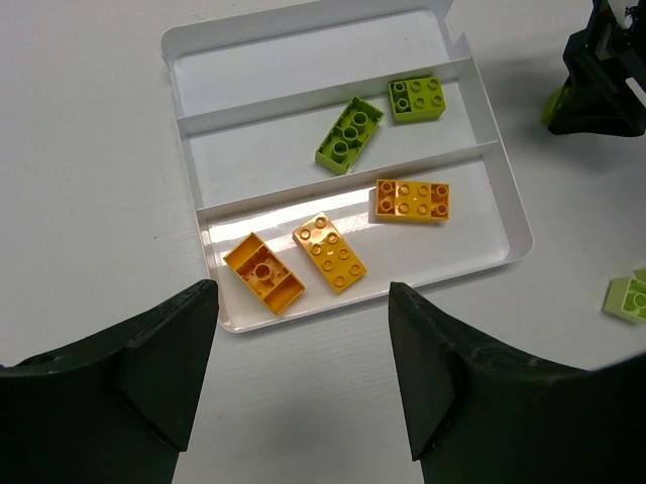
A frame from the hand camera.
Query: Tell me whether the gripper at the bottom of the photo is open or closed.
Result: It is open, with a wide gap between its two dark fingers.
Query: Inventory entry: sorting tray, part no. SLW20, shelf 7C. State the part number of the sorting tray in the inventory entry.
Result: SLW20
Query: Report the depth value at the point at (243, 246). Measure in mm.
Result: ~320 millimetres
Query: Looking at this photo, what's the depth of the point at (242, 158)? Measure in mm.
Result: ~356 millimetres
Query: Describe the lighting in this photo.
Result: The scene is evenly but somewhat dimly lit, with a bright reflection on the tray's floor.
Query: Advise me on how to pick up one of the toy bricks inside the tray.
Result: Grip the brick by two opposite sides and lift it straight up so it clears the tray's walls.
